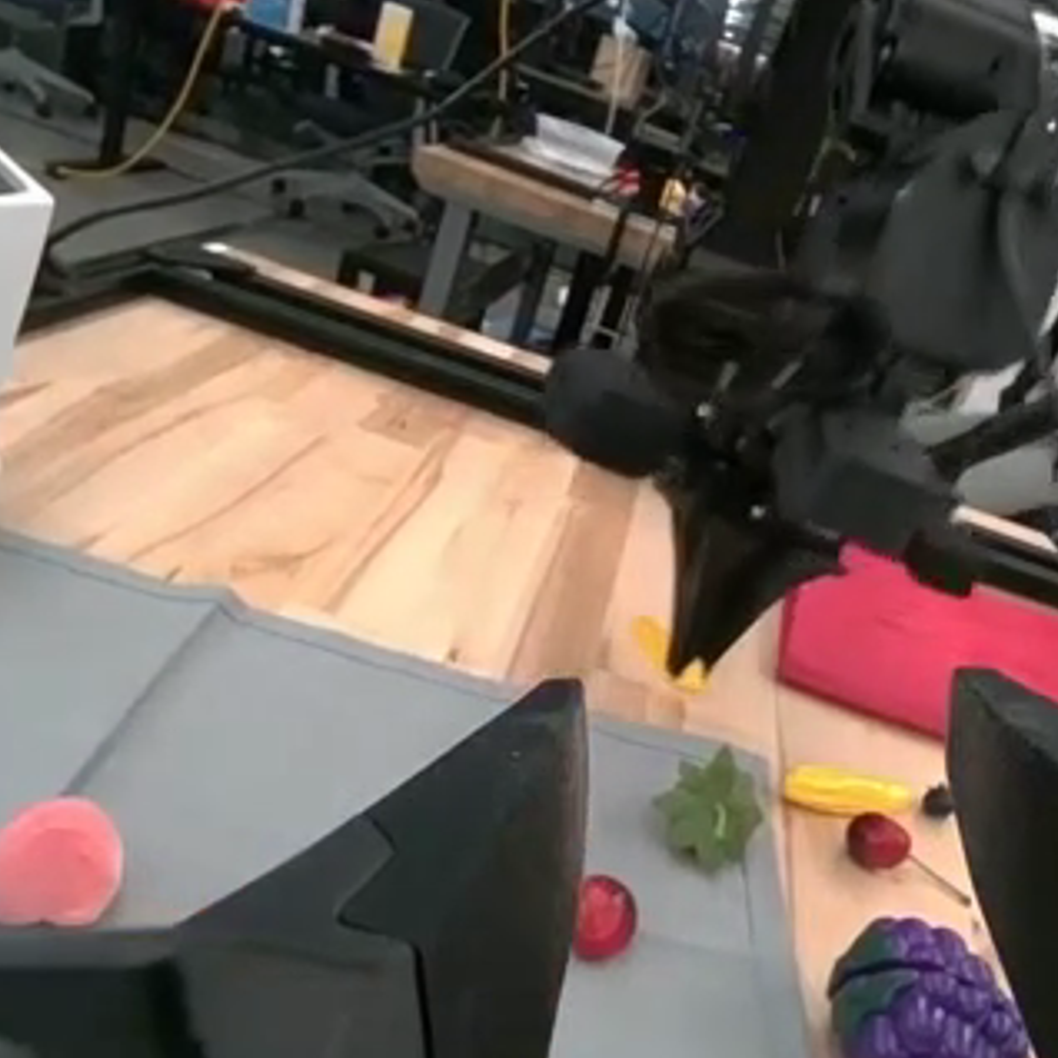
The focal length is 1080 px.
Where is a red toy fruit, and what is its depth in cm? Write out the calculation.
Pixel: (603, 933)
Edge pixels: (601, 958), (611, 879)
Size in pixels = √((611 − 601)² + (958 − 879)²) = 80 px
Physical size ≈ 2.3 cm
Distance = focal length × physical size ÷ size in pixels = 1080 × 2.3 ÷ 80 = 31.1 cm
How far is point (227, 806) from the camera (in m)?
0.332
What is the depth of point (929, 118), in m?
0.369
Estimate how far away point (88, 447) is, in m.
0.510
